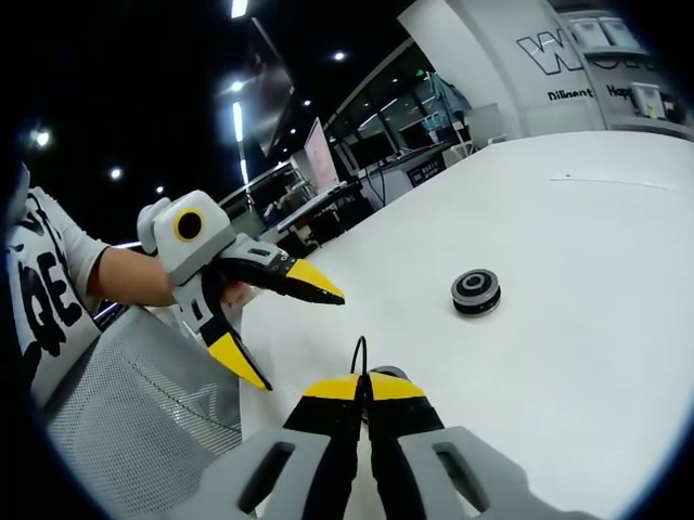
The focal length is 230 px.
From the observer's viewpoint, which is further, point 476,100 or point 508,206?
point 476,100

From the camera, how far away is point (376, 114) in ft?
11.91

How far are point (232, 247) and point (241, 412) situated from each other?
178 millimetres

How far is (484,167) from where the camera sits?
0.53m

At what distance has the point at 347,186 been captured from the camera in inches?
28.61

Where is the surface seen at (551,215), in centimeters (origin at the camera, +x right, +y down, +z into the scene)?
(24.2, -6.4, 20.3)

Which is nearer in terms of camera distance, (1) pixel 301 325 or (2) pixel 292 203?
(1) pixel 301 325

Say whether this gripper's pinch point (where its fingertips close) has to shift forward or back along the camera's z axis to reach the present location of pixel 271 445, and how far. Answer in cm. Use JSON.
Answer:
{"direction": "back", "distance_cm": 8.0}

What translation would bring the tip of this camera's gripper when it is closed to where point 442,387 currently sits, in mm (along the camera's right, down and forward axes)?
(53, 17, 2)

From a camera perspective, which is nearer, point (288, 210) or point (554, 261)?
point (554, 261)

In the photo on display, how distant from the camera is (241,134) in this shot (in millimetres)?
2889

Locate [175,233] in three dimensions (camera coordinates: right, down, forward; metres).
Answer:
(-0.147, -0.027, 0.143)

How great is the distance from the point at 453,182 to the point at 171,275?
61.1 centimetres

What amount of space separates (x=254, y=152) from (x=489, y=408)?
195.29 inches

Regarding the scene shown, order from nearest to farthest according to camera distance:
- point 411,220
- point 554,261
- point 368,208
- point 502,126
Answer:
point 554,261 < point 411,220 < point 502,126 < point 368,208

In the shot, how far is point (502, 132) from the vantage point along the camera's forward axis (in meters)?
1.53

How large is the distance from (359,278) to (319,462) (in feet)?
0.95

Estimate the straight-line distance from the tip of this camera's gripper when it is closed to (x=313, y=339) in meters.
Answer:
0.14

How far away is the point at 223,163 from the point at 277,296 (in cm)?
443.7

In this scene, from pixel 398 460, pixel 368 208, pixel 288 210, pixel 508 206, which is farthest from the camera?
pixel 288 210

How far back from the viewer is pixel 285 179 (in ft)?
13.87

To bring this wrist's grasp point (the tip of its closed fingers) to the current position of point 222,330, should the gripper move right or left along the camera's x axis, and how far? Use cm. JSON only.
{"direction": "left", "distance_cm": 10.3}

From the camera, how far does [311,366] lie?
0.21 m

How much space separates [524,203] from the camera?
0.26m

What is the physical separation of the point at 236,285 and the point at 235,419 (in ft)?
0.55

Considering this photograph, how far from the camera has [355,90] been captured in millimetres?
3394

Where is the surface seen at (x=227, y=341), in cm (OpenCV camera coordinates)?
(-9.4, 5.5, 14.2)
